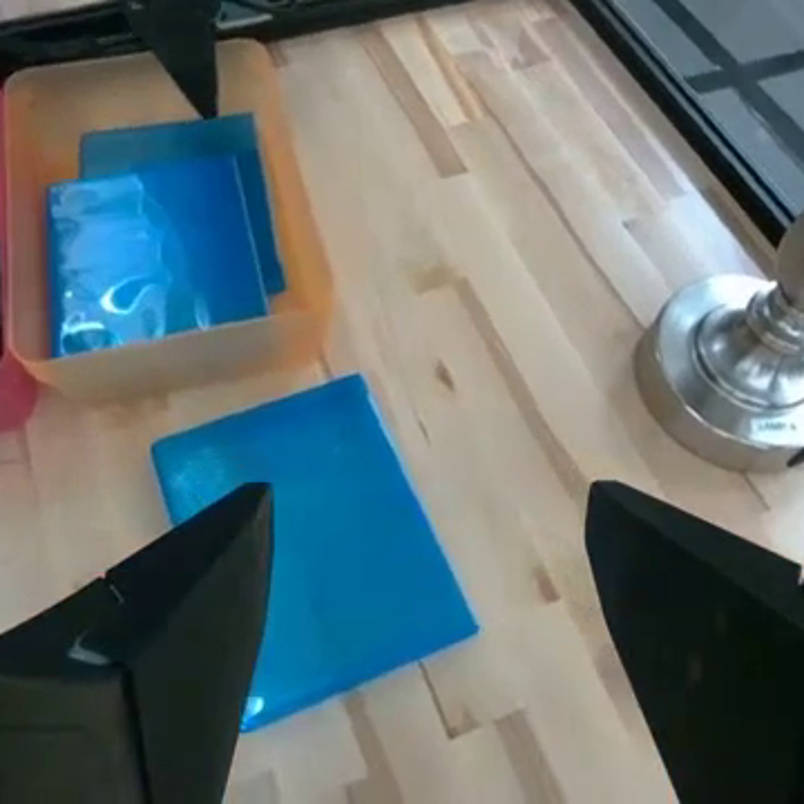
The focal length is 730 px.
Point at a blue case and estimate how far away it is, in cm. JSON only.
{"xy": [369, 610], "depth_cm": 39.2}
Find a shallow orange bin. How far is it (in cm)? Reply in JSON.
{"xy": [77, 99], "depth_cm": 54.9}
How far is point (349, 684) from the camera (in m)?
0.374
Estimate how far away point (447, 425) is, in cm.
45.6
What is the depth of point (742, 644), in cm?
7.0
